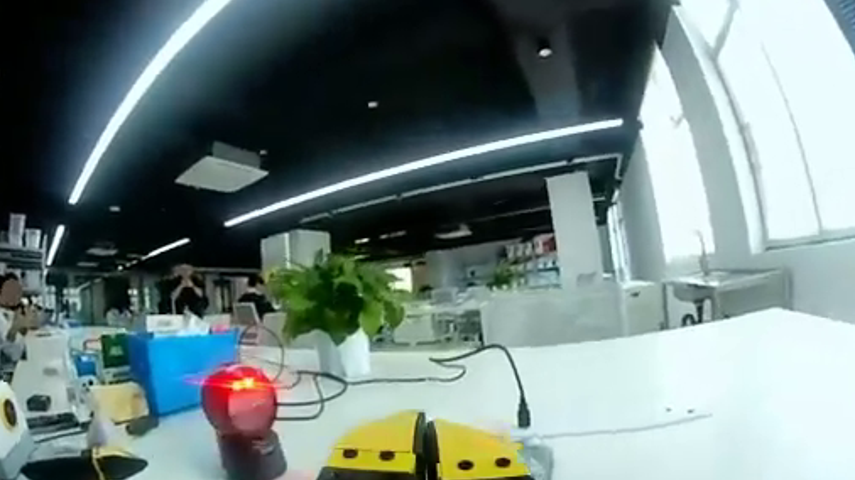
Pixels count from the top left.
Checking the scanner located at x=239, y=404 against the plant located at x=328, y=303, the farther from the camera turns out to be the plant.
In reality, the plant located at x=328, y=303 is 22 cm wide.
